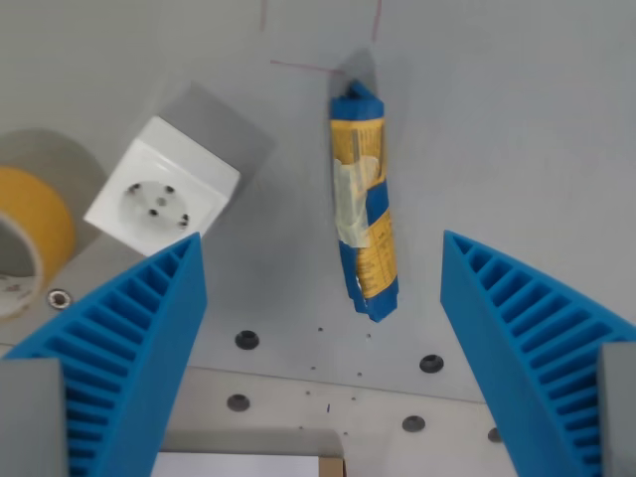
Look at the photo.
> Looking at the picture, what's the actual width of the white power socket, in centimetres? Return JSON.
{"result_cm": 6.1}
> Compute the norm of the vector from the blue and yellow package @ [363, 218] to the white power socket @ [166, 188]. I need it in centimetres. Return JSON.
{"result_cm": 11.9}
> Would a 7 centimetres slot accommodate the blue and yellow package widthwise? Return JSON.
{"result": true}
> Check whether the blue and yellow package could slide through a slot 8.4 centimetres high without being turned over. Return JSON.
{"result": true}
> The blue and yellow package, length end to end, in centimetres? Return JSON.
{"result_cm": 15.4}
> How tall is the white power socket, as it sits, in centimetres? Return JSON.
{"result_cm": 5.1}
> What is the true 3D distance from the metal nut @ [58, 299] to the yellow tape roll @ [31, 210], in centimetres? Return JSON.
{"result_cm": 9.2}
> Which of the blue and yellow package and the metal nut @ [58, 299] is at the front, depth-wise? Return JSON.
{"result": "blue and yellow package"}
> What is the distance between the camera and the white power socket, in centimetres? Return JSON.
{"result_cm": 35.6}
